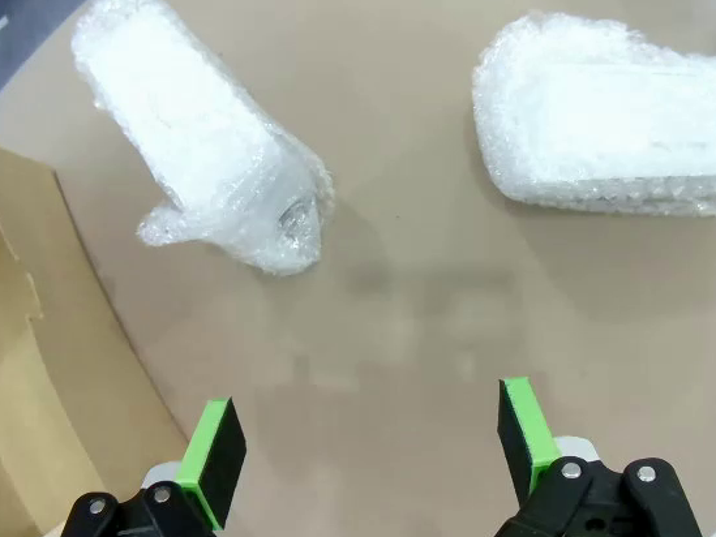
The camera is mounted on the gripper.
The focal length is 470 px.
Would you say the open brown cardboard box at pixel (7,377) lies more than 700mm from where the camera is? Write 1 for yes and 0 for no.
0
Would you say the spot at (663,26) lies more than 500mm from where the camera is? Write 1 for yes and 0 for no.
0
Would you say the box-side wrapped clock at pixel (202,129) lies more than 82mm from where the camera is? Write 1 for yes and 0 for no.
1
